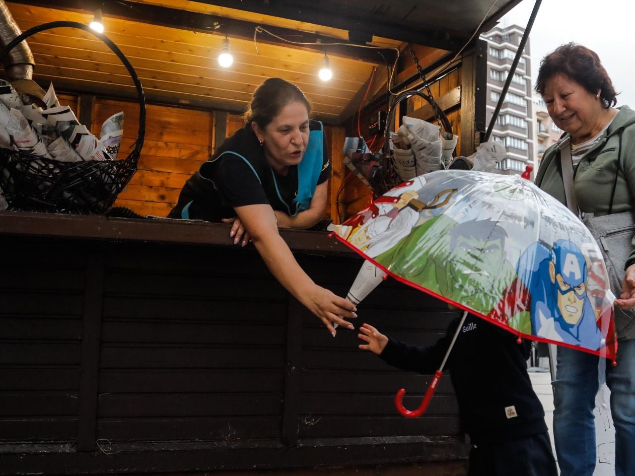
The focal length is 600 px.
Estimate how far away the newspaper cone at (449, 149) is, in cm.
334.8
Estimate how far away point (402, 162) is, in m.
3.143
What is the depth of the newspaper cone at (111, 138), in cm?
297.5
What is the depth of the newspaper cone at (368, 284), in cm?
211.3
